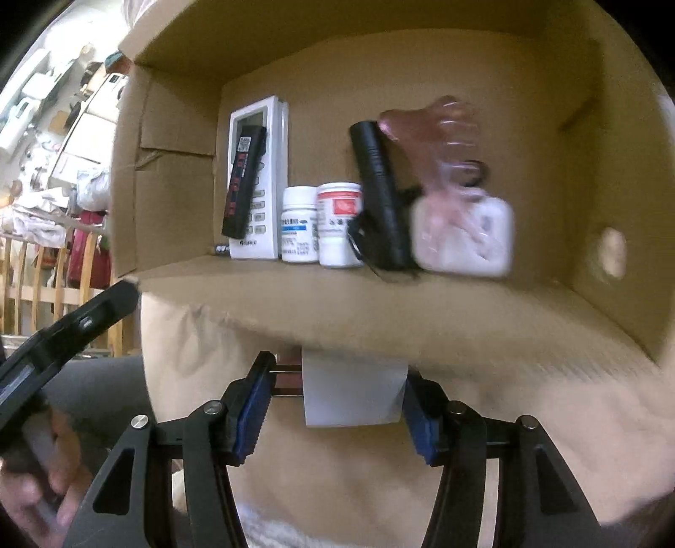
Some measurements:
Input: The white remote at pixel (x=261, y=179) and the white case at pixel (x=464, y=235): which one is nearer to the camera? Tell me briefly.
Output: Should be the white case.
Input: The cardboard box at pixel (x=177, y=126) and the spot at pixel (x=454, y=136): which one is nearer to the camera? Tell me briefly.
Output: Should be the spot at pixel (x=454, y=136).
Input: The spot at pixel (x=411, y=374) and the spot at pixel (x=415, y=115): which one is nearer to the camera? Tell me briefly.
Output: Should be the spot at pixel (x=411, y=374).
Input: The spot at pixel (x=416, y=90) and the spot at pixel (x=524, y=121): which one is nearer to the camera? Tell me briefly.
Output: Should be the spot at pixel (x=524, y=121).
Input: What distance separates the black flashlight at pixel (x=377, y=189) from the camera? In inches, please. A rough figure will do. Tell me briefly.
Output: The camera is 5 inches from the black flashlight at pixel (x=377, y=189).
Input: Give me the depth of the spot at pixel (x=306, y=121). In inches, please. A rough figure will do. Tell me briefly.
Output: Close to 6 inches.
